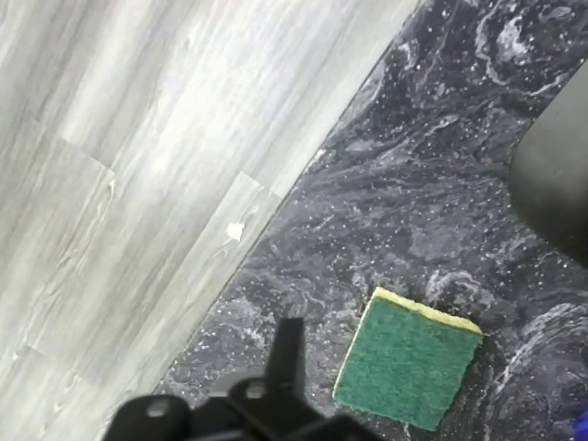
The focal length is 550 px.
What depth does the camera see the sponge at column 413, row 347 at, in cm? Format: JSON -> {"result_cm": 33.4}
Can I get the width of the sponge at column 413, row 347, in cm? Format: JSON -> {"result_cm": 7.2}
